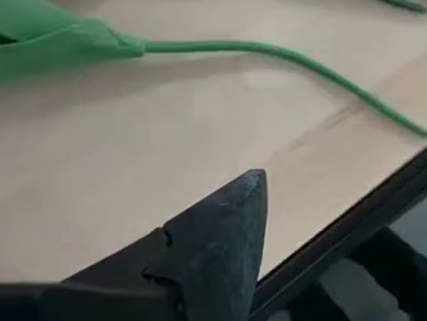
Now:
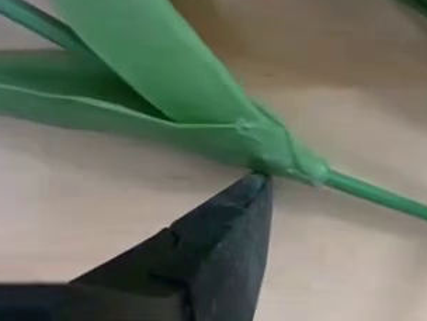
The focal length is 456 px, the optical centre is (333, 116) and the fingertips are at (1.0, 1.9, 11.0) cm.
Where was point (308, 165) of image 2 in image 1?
[130, 42]
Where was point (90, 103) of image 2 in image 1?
out of view
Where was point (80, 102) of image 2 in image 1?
out of view
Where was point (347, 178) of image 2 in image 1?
[157, 42]
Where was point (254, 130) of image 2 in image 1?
[82, 27]
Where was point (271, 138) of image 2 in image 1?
[96, 30]
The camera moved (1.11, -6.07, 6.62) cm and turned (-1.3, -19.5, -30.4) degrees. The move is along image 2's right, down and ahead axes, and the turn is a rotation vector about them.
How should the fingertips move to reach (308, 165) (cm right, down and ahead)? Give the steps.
In image 1: (130, 42)
Lens distortion: small
With the camera's turn undone = (130, 42) rotated by (1.3, 19.5, 30.4) degrees = (352, -11)
Disparity in y = -11 - 165 = -176 px
Pixels from centre = -11 - 116 = -127 px
Depth = (focal length * move down - pixels from centre * move ahead) / disparity = (456 * (-6.07) - (-127) * 6.62) / (-176) = (-2767.92 - (-840.74)) / (-176) = -1927.18 / (-176) = 10.9 cm
Right of the camera = (x - centre x) * depth / focal length = (308 - 333) * 10.9 / 456 = -0.6 cm
Down from the camera = (y - centre y) * depth / focal length = (165 - 116) * 10.9 / 456 = 1.2 cm
From the fingertips = (right, down, depth) - fingertips = (-0.6, 1.2, 10.9) - (1.0, 1.9, 11.0) = (-1.6, -0.7, -0.1) cm
Would the fingertips close on that exact spot? yes
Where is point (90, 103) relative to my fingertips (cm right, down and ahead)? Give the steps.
In image 1: out of view, so can't triangulate
Estimated depth ~ 9.0 cm
Right of the camera = (x - centre x) * depth / focal length = (90 - 333) * 9.0 / 456 = -4.8 cm
Down from the camera = (y - centre y) * depth / focal length = (103 - 116) * 9.0 / 456 = -0.3 cm
From the fingertips = (right, down, depth) - fingertips = (-4.8, -0.3, 9.0) - (1.0, 1.9, 11.0) = (-5.8, -2.2, -2.0) cm
Would the fingertips close on that exact spot? no
